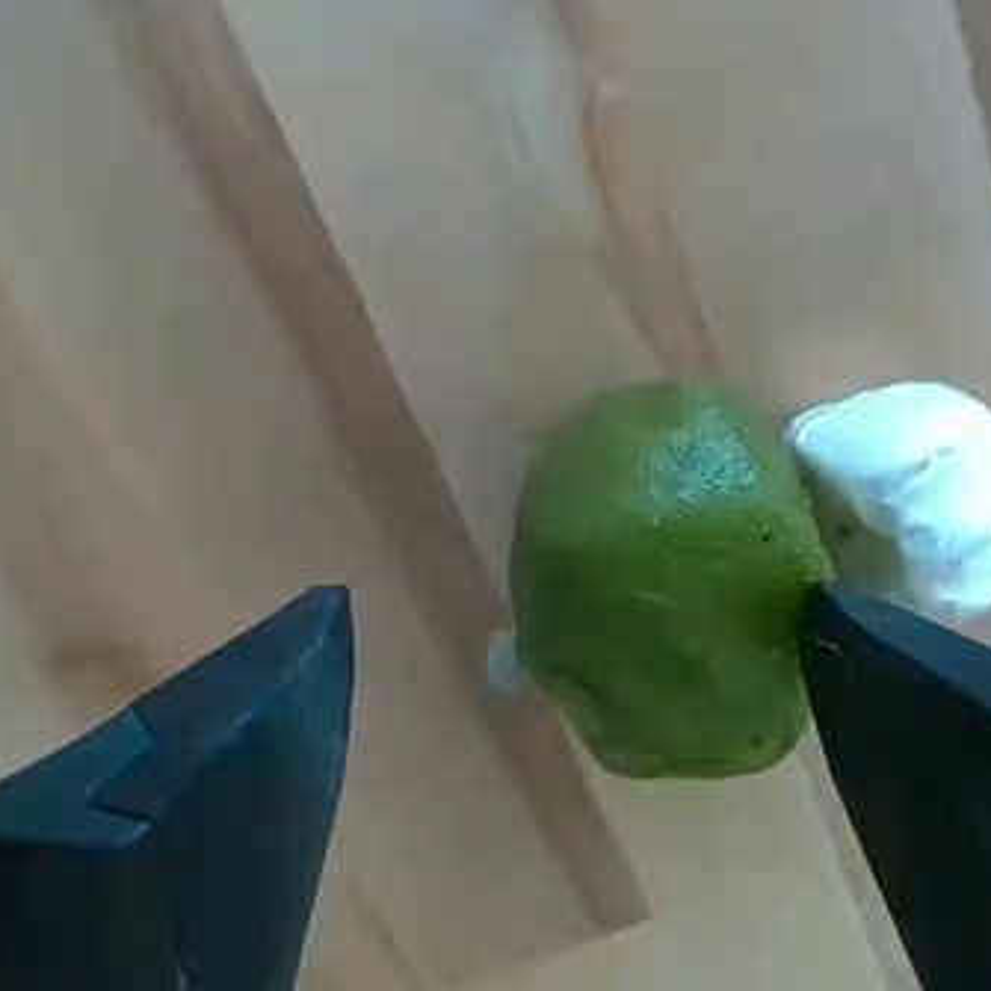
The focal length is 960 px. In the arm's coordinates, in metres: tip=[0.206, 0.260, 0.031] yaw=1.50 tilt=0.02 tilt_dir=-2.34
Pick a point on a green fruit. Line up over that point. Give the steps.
Green fruit: at (667, 613)
Spot straight below the gripper: (599, 618)
Error right in the picture ~ 0.007 m
Error up in the picture ~ 0.001 m
Picture right, in the arm's axes = (cos(yaw), sin(yaw)) = (cos(1.50), sin(1.50)) = (0.071, 0.997)
Picture up, in the arm's axes = (-sin(yaw), cos(yaw)) = (-0.997, 0.071)
Move = error right * picture right + error up * picture up = 0.007 * (0.071, 0.997) + 0.001 * (-0.997, 0.071) = (-0.001, 0.007) m
Target = tip + move = (0.206, 0.260) + (-0.001, 0.007) = (0.205, 0.267) m
Distance to move = sqrt((-0.001)**2 + 0.007**2) = 0.007 m
Lined up before moving (within 0.02 m)? 0.007 < 0.02, so yes
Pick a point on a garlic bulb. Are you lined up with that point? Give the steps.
Garlic bulb: at (918, 498)
Spot straight below the gripper: (599, 618)
Error right in the picture ~ 0.040 m
Error up in the picture ~ 0.010 m
Picture right, in the arm's axes = (cos(yaw), sin(yaw)) = (cos(1.50), sin(1.50)) = (0.071, 0.997)
Picture up, in the arm's axes = (-sin(yaw), cos(yaw)) = (-0.997, 0.071)
Move = error right * picture right + error up * picture up = 0.040 * (0.071, 0.997) + 0.010 * (-0.997, 0.071) = (-0.007, 0.041) m
Target = tip + move = (0.206, 0.260) + (-0.007, 0.041) = (0.199, 0.301) m
Distance to move = sqrt((-0.007)**2 + 0.041**2) = 0.042 m
Lined up (within 0.02 m)? 0.042 >= 0.02, so no
